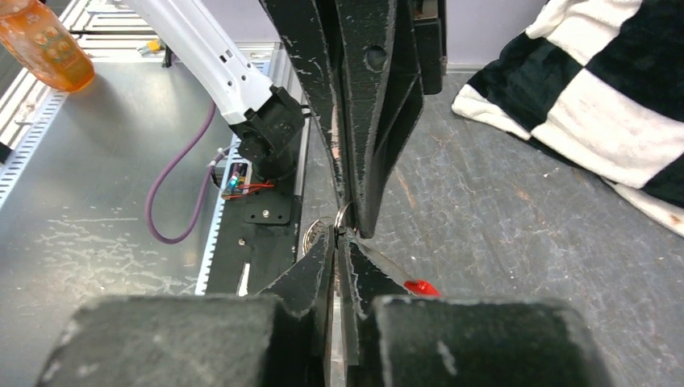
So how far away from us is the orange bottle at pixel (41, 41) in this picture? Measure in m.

around 0.567 metres

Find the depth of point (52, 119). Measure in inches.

around 24.5 inches

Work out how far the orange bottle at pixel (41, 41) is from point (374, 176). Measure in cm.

around 69.4 centimetres

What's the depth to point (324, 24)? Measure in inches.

around 4.9 inches

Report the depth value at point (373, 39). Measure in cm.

around 12.2 centimetres

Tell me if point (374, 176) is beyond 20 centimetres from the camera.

no

